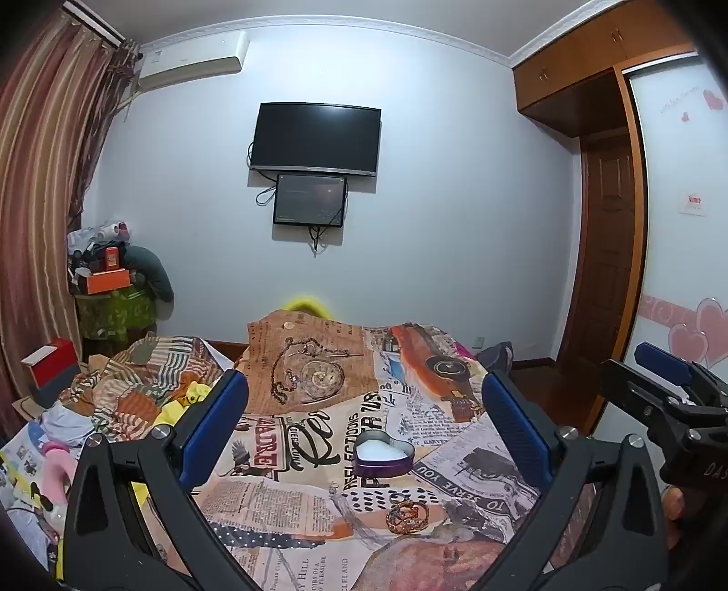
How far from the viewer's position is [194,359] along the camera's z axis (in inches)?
37.71

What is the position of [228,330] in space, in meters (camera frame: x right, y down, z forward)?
(-0.876, 0.242, 1.634)

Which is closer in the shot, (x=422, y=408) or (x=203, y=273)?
(x=422, y=408)

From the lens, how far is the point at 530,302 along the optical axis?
1910mm

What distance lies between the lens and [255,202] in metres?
1.50

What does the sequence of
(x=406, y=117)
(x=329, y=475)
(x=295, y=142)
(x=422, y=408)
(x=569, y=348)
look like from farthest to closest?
(x=569, y=348)
(x=406, y=117)
(x=295, y=142)
(x=422, y=408)
(x=329, y=475)

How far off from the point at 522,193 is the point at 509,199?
0.445 feet

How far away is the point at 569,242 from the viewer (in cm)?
185.9

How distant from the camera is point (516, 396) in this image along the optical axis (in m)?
0.09

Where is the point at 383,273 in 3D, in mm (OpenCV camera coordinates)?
(116, -117, 1700)

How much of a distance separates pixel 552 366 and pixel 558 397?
0.50 m

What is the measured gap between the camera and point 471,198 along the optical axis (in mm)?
1672

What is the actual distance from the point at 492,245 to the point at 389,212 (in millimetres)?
755

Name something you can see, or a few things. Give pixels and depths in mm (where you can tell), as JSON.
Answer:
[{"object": "red box", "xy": [49, 363]}, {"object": "curtain", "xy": [41, 181]}, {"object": "printed bedspread", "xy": [291, 500], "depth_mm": 289}, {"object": "purple heart-shaped tin", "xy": [385, 454], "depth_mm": 396}]

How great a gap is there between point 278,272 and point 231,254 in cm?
31.3

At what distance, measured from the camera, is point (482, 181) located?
1656mm

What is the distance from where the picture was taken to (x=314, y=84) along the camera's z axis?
138.0 cm

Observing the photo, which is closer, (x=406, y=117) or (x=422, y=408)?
(x=422, y=408)
